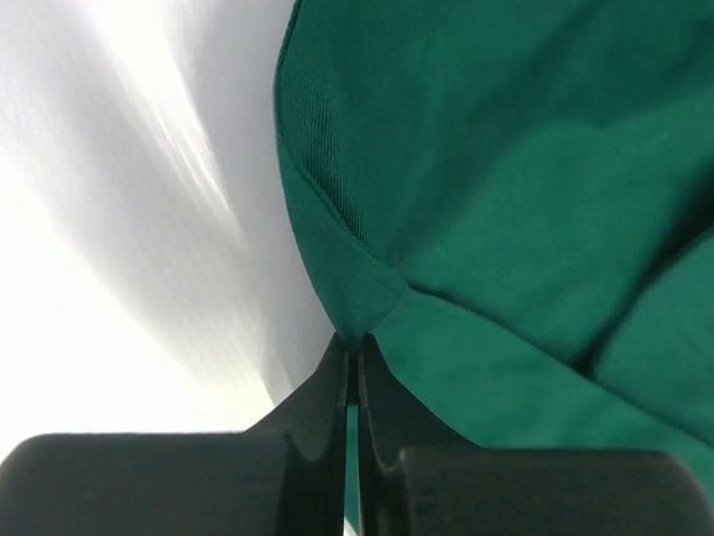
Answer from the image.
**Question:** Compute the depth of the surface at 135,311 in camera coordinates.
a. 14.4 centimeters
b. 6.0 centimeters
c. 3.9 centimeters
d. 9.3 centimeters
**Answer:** a

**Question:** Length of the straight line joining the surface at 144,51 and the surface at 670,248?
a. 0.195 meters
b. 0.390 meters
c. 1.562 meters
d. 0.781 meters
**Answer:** a

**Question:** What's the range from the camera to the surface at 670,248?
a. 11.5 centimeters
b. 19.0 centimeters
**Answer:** b

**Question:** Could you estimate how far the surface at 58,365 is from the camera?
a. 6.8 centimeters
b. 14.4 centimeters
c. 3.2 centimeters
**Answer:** b

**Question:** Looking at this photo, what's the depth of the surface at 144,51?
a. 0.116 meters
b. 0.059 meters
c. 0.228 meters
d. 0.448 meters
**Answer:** a

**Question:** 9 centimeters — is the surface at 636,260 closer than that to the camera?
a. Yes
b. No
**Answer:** b

